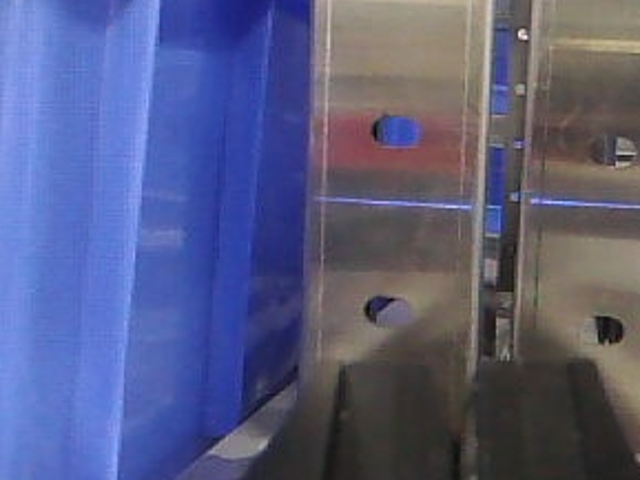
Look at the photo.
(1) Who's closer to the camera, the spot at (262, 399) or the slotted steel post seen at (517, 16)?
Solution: slotted steel post seen at (517, 16)
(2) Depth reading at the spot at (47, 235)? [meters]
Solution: 0.25
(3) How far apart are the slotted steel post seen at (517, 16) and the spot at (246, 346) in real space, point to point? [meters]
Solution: 0.16
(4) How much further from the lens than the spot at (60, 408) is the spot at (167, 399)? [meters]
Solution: 0.06
